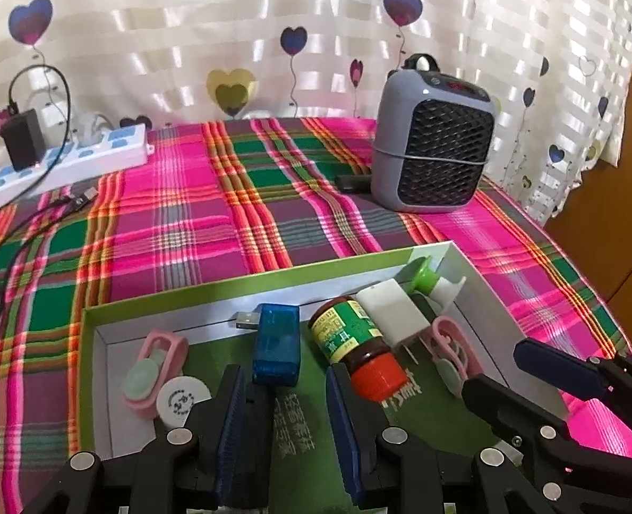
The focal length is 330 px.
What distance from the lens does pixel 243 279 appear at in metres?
0.169

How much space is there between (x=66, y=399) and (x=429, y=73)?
1.106ft

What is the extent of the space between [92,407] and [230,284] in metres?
0.096

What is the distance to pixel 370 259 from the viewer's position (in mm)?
199

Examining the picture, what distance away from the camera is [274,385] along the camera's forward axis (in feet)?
0.476

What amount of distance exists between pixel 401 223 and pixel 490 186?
0.217m

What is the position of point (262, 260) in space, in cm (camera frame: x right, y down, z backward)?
(-3.8, 0.2, -23.0)

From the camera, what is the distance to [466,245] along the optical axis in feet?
0.926

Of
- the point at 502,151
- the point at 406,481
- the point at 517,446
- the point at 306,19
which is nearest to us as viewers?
the point at 406,481

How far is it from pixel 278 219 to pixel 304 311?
0.309 ft

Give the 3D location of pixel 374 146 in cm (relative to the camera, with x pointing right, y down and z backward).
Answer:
(5.1, -9.5, -26.8)

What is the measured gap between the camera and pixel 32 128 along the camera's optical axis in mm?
243

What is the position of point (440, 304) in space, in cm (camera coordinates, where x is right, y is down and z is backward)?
(8.1, 2.9, -19.9)

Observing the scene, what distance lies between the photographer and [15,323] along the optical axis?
0.153 meters

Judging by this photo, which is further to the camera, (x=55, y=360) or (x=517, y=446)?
(x=55, y=360)

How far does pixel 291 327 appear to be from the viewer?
16.3cm

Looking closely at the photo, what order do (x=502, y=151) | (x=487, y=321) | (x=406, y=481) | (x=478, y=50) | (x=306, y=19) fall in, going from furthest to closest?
(x=502, y=151) > (x=478, y=50) > (x=306, y=19) > (x=487, y=321) > (x=406, y=481)

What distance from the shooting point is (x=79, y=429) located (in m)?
0.094

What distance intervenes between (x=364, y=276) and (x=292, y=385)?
86 mm

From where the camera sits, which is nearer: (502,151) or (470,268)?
(470,268)

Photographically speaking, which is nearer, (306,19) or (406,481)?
(406,481)

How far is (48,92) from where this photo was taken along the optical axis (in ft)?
0.911

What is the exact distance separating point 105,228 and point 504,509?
297 mm
